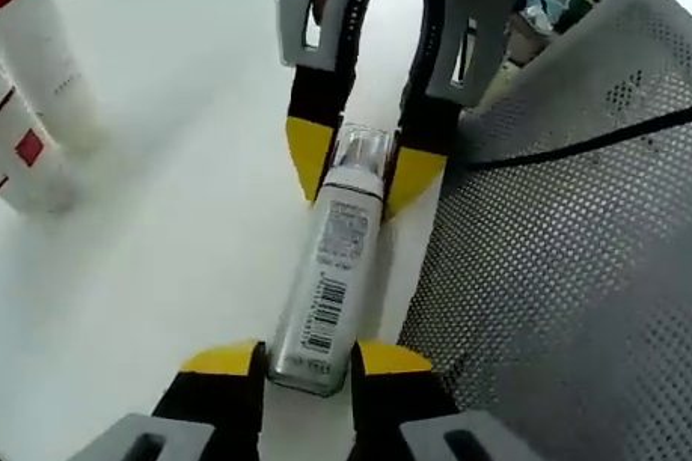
I'm about to grab the bottle. How wide is it, in m?
Answer:
about 0.027 m
distance from camera to the bottle, in m?
Answer:
about 0.114 m
